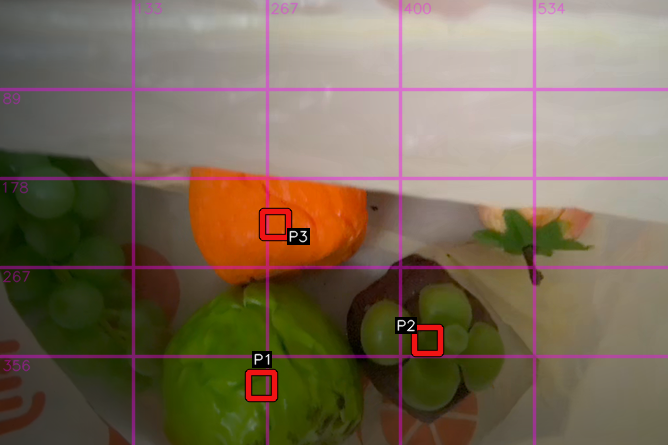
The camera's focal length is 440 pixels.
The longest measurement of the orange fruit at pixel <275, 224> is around 0.060 meters.
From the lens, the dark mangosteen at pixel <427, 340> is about 0.153 meters away.
